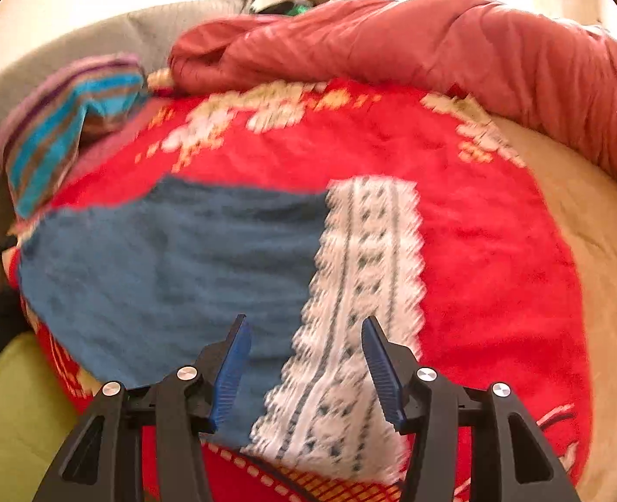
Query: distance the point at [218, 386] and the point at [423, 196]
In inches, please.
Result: 8.7
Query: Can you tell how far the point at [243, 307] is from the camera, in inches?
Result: 6.5
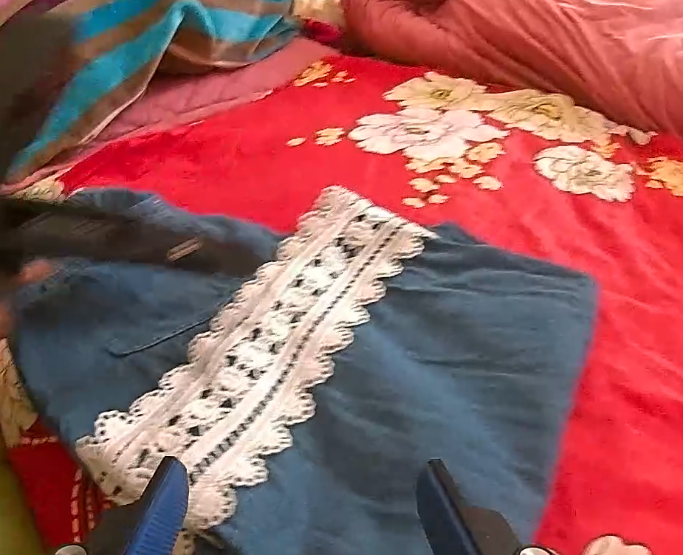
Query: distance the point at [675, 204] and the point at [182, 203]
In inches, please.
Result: 18.4
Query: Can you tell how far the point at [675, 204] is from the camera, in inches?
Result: 13.8
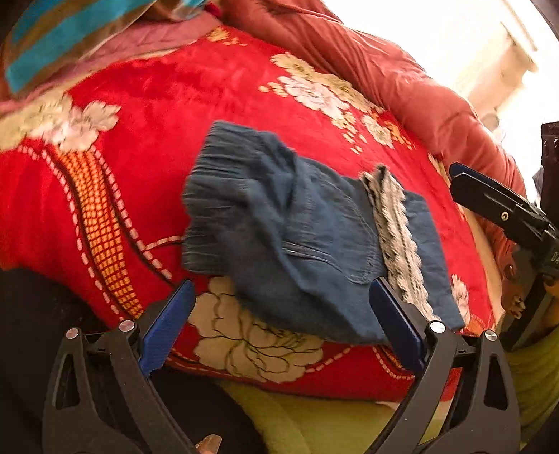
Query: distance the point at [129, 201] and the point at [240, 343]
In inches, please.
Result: 4.9
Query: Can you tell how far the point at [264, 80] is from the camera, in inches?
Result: 13.2
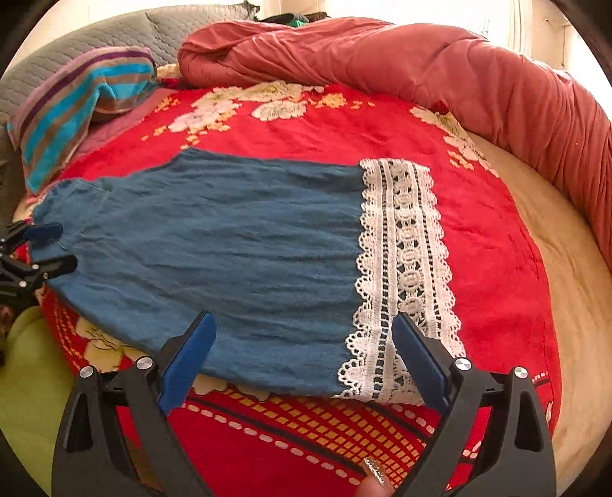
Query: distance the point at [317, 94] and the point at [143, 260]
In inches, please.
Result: 19.9
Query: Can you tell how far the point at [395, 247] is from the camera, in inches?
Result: 6.1
